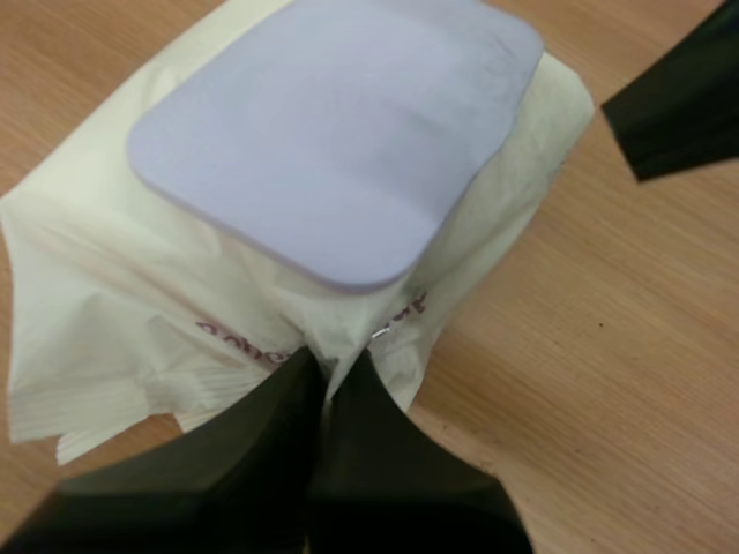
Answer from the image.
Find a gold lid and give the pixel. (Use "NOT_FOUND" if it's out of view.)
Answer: NOT_FOUND
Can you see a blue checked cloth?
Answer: no
Where in the image do you see the flat lavender lid, and how far from the camera (in centimetres)? (Use "NOT_FOUND" if it's out of view.)
Answer: (335, 127), 10.9 cm
